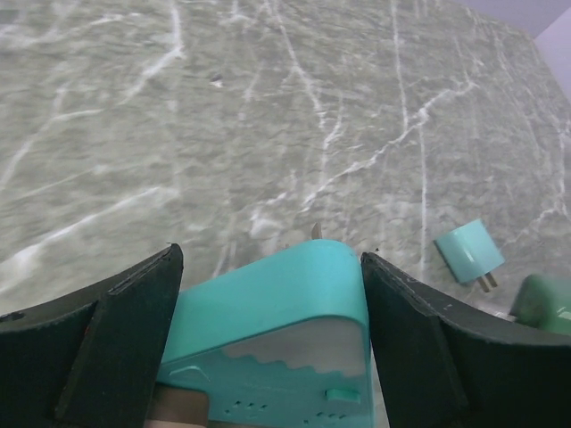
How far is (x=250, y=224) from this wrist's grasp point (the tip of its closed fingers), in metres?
0.096

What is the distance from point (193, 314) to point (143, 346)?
2.4 cm

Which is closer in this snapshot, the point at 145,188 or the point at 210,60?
the point at 145,188

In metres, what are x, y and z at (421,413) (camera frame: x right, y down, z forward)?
(0.033, 0.048, 0.084)

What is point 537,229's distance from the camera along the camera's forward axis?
0.379m

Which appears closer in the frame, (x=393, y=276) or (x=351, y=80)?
(x=393, y=276)

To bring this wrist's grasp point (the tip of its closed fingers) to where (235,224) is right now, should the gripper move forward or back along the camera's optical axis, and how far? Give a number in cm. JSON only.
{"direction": "forward", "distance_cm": 8.9}

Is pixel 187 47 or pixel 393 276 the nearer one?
pixel 393 276

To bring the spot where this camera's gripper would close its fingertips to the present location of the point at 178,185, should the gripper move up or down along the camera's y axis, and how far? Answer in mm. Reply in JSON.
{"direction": "up", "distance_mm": 39}

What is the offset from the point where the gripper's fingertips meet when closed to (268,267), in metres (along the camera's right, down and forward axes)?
(0.000, 0.001, -0.025)

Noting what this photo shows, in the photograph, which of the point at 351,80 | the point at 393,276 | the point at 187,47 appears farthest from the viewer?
the point at 351,80

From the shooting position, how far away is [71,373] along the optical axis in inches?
2.91

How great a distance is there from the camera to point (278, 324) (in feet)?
0.351

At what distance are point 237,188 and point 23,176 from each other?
0.419 feet

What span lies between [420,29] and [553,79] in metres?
0.302

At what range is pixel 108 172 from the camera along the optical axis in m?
0.219

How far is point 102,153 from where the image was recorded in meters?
0.222

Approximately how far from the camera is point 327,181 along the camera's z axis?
28.7 cm

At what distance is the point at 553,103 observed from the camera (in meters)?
0.549

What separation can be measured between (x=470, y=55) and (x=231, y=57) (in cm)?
38.4

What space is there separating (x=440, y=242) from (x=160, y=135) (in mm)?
241

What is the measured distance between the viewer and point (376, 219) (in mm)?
290

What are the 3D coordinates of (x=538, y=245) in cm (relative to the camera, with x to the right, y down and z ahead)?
(27.0, 3.1, 36.7)

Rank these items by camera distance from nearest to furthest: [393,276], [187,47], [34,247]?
[393,276] < [34,247] < [187,47]

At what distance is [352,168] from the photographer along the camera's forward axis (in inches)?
12.04

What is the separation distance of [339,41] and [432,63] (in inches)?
5.66

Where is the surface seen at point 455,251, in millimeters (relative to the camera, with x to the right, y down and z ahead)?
(142, 29, 288)
